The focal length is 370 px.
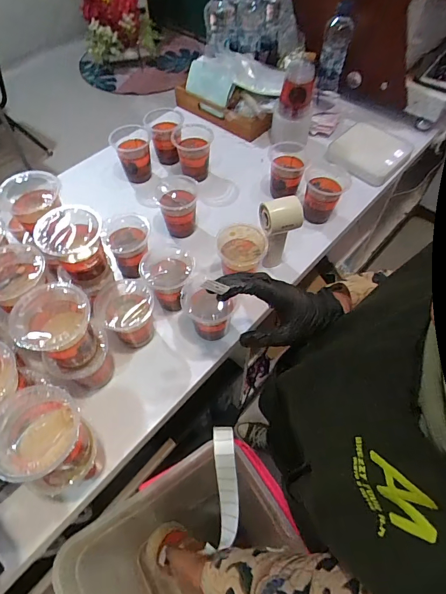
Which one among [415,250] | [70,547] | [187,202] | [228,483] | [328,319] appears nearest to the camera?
[328,319]

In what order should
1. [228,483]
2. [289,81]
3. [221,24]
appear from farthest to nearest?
[221,24] → [289,81] → [228,483]

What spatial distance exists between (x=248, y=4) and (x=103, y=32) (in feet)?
6.281

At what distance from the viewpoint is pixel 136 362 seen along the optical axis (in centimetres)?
62.1

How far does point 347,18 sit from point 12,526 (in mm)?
1161

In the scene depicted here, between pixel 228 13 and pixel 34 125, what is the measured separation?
6.437ft

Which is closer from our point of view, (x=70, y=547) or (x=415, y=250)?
(x=70, y=547)

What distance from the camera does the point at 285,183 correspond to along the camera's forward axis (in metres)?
0.767

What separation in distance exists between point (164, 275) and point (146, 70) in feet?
8.090

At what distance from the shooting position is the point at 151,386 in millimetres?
601

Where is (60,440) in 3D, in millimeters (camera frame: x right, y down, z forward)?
(-160, 141, 358)

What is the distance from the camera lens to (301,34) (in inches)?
39.55

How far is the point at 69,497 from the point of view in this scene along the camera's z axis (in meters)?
0.518

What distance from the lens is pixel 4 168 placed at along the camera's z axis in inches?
85.01

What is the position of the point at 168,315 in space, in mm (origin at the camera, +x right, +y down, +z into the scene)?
(-99, 33, 667)

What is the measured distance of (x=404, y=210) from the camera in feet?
5.996

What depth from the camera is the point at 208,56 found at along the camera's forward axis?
897 mm

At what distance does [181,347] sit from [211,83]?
68.3cm

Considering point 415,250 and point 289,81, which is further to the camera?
point 415,250

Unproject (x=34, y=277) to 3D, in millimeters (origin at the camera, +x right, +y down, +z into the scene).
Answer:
(-245, -25, 475)

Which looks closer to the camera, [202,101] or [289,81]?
[289,81]

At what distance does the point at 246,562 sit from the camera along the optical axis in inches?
19.26

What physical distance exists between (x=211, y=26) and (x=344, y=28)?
0.312 metres
